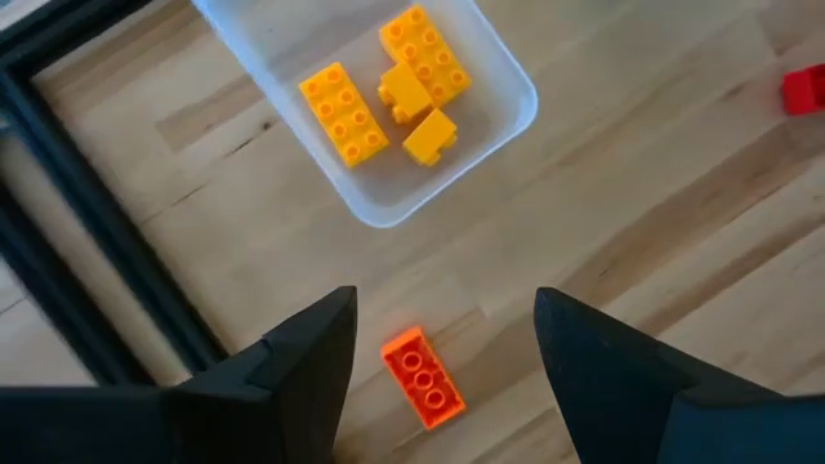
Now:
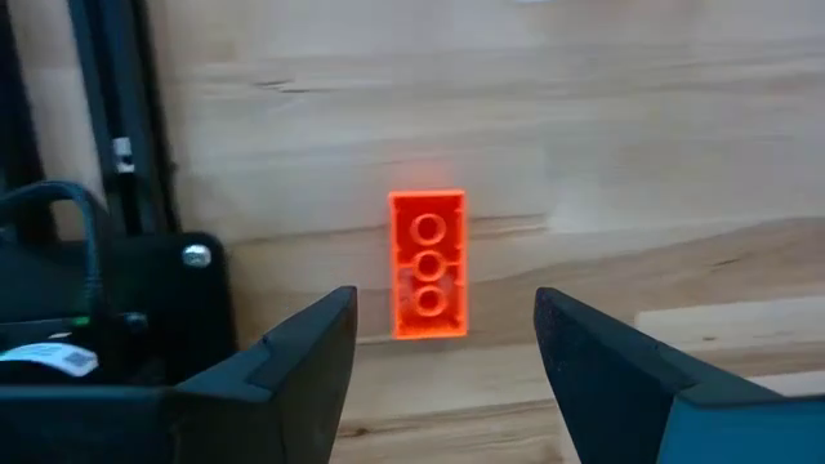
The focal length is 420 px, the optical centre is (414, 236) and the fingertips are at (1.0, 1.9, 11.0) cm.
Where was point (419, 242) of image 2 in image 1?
[411, 370]
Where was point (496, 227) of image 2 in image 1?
[451, 331]
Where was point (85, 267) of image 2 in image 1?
out of view
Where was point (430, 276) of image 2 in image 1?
[427, 385]
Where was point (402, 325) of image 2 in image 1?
[426, 420]
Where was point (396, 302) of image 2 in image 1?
[415, 408]
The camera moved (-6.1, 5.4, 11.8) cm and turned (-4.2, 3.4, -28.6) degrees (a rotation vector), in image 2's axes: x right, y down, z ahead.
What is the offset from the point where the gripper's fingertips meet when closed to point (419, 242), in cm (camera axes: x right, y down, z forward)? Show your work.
Match in image 1: (411, 370)
Lens distortion: small
Corrected for the turn = (411, 370) rotated by (4.2, -3.4, 28.6) degrees = (332, 315)
Parallax in x = 332 - 419 = -87 px
Pixels from centre = 332 - 414 = -82 px
Depth = (focal length * move right - pixels from centre * move ahead) / parallax = (420 * (-6.1) - (-82) * 11.8) / (-87) = (-2562 - (-967.6)) / (-87) = -1594.4 / (-87) = 18.3 cm
Right of the camera = (x - centre x) * depth / focal length = (419 - 414) * 18.3 / 420 = 0.2 cm
Down from the camera = (y - centre y) * depth / focal length = (242 - 236) * 18.3 / 420 = 0.3 cm
From the fingertips = (right, down, depth) - fingertips = (0.2, 0.3, 18.3) - (1.0, 1.9, 11.0) = (-0.8, -1.6, 7.3) cm
Would closing now pinch that exact spot? no
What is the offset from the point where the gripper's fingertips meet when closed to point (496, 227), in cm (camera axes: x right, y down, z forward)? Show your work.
Match in image 1: (451, 331)
Lens distortion: small
Corrected for the turn = (451, 331) rotated by (4.2, -3.4, 28.6) degrees = (385, 300)
Parallax in x = 385 - 496 = -111 px
Pixels from centre = 385 - 414 = -29 px
Depth = (focal length * move right - pixels from centre * move ahead) / parallax = (420 * (-6.1) - (-29) * 11.8) / (-111) = (-2562 - (-342.2)) / (-111) = -2219.8 / (-111) = 20.0 cm
Right of the camera = (x - centre x) * depth / focal length = (496 - 414) * 20.0 / 420 = 3.9 cm
Down from the camera = (y - centre y) * depth / focal length = (227 - 236) * 20.0 / 420 = -0.4 cm
From the fingertips = (right, down, depth) - fingertips = (3.9, -0.4, 20.0) - (1.0, 1.9, 11.0) = (2.9, -2.3, 9.0) cm
Would closing now pinch that exact spot? no
